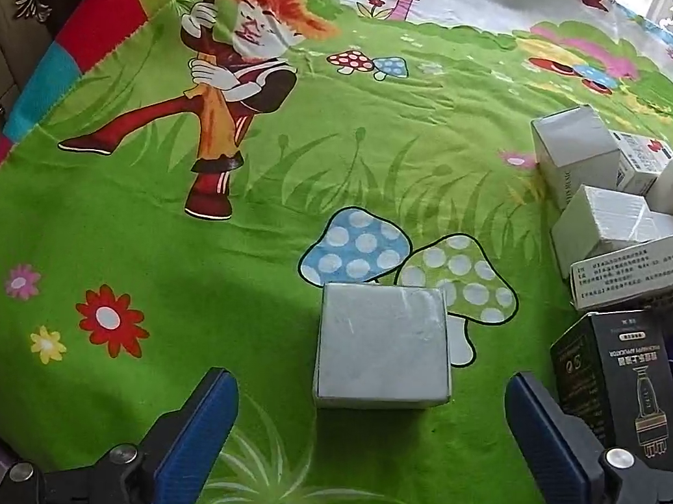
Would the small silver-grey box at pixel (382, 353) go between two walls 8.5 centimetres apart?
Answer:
yes
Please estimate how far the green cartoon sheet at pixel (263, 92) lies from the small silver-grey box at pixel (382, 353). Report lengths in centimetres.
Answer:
about 21.2 centimetres
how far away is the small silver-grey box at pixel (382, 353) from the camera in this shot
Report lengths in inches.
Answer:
about 5.0 inches
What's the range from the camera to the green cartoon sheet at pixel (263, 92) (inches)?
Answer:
about 10.1 inches
